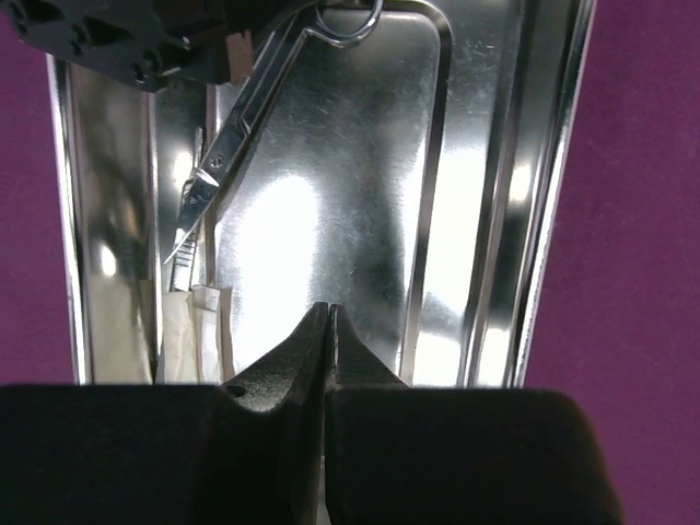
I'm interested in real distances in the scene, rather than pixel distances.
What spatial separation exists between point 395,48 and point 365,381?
129 millimetres

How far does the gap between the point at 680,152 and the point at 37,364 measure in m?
0.30

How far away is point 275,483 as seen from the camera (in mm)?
57

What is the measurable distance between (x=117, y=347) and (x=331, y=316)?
0.341ft

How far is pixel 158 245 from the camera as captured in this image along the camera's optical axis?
0.19m

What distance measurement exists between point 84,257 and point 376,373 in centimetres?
12.1

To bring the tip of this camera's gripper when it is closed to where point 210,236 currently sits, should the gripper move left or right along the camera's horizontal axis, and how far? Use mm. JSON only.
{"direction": "left", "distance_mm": 52}

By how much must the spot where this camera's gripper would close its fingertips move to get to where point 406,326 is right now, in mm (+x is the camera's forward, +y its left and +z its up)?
(35, -32, -9)

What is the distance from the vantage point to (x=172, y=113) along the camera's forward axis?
0.569 feet

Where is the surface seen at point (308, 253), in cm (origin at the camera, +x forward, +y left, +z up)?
(18.1, 1.6, 0.3)

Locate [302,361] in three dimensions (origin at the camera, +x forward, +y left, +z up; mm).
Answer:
(93, 10, -22)

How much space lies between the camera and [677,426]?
7.10 inches

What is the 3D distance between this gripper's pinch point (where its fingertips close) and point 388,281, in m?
0.04

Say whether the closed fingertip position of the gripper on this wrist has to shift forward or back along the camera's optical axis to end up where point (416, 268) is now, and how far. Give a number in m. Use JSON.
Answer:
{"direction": "forward", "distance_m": 0.029}

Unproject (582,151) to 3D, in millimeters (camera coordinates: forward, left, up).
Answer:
(160, -89, 41)

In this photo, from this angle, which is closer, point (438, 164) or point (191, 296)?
point (438, 164)

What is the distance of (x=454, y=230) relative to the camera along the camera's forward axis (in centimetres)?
17.3

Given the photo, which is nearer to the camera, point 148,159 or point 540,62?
point 540,62

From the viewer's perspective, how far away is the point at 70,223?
14.3 centimetres

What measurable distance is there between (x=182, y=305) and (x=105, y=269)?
0.04 m

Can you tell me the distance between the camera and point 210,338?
0.626 feet

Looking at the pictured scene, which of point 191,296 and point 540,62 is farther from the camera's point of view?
point 191,296

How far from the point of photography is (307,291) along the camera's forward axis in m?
0.18

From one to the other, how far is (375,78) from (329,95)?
19mm

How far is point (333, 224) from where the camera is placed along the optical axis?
178mm
